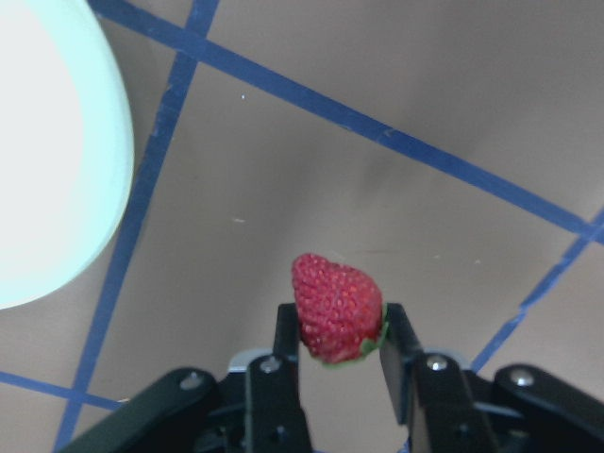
Question: From the camera's viewpoint, is the spot at pixel (263,109) closer in than the spot at pixel (262,271)?
[a] No
[b] Yes
Answer: [b] Yes

Question: depth check: the spot at pixel (496,178) vs the spot at pixel (340,35), which is farther
[a] the spot at pixel (496,178)
[b] the spot at pixel (340,35)
Answer: [a] the spot at pixel (496,178)

Question: distance from camera to the spot at pixel (219,340)?
[a] 129 millimeters
[b] 61 millimeters
[c] 274 millimeters
Answer: [c] 274 millimeters

Question: Depth of the spot at pixel (394,102) from the viewer?
[a] 212 millimeters
[b] 51 millimeters
[c] 432 millimeters
[d] 104 millimeters
Answer: [a] 212 millimeters

